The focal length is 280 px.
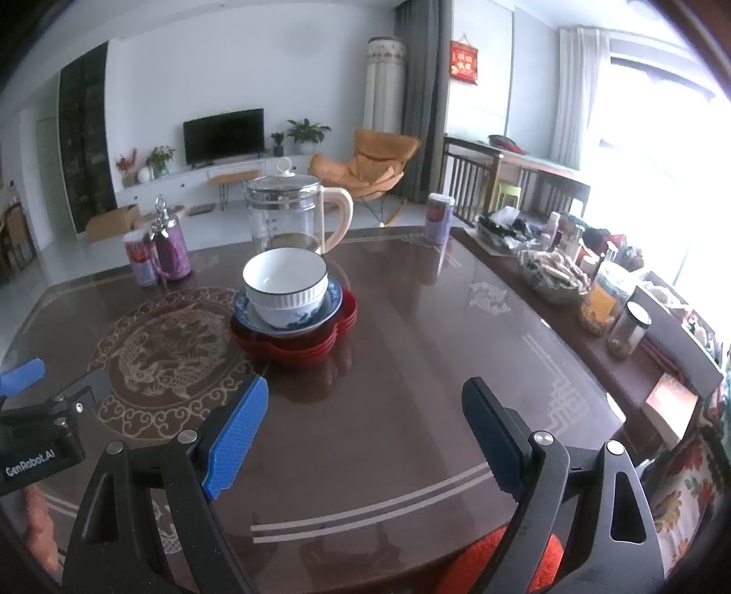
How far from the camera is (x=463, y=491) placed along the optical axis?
0.232 meters

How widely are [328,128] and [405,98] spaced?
87.0 centimetres

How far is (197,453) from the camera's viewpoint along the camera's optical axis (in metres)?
0.064

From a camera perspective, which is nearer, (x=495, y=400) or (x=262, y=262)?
(x=495, y=400)

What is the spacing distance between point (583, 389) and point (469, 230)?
2.407 feet

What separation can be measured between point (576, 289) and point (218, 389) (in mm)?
770

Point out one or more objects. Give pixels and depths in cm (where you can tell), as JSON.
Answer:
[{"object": "orange lounge chair", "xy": [365, 162], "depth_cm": 205.2}, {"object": "glass kettle", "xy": [285, 212]}]

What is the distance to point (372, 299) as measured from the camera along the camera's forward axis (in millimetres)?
496

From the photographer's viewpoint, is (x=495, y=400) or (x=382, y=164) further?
(x=382, y=164)

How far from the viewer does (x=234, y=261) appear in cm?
58.7

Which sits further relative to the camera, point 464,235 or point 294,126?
point 294,126

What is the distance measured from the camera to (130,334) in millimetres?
379

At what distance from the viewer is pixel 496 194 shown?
1.739m

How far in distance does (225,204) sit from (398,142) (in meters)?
1.771

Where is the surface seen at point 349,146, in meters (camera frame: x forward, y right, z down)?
(2.729, -0.133, -1.691)

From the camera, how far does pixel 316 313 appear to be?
1.186 feet

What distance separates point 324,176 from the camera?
5.946 feet

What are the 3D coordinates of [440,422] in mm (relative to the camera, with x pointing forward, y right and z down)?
(306, 94, 143)
